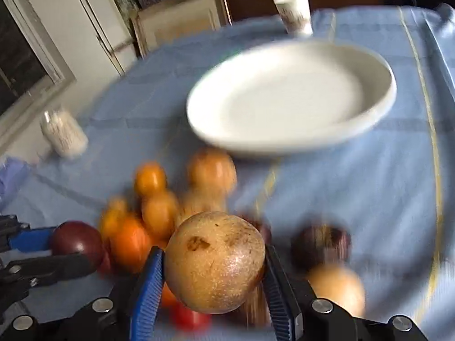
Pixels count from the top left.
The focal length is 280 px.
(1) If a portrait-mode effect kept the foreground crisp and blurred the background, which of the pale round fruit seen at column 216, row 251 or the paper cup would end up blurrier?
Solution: the paper cup
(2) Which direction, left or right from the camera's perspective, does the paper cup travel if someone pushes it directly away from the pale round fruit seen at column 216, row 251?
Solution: right
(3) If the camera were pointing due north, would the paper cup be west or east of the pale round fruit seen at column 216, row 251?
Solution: east
